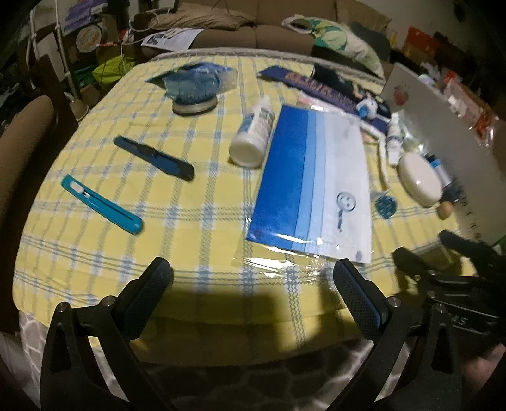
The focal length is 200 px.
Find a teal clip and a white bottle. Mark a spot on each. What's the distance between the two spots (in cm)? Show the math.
Teal clip: at (101, 204), depth: about 13.4 cm
White bottle: at (251, 136), depth: about 15.5 cm
Offset across the image: about 14.2 cm
Depth offset = 15.5 - 13.4 = 2.1 cm
Straight-line distance = sqrt(offset across the image^2 + depth offset^2) = sqrt(14.2^2 + 2.1^2) = 14.4 cm
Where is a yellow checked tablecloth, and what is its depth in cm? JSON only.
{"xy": [126, 247], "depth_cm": 12.3}
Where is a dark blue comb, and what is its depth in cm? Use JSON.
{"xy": [153, 157], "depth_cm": 16.7}
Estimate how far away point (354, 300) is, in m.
0.078
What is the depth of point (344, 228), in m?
0.137
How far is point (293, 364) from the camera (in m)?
0.092
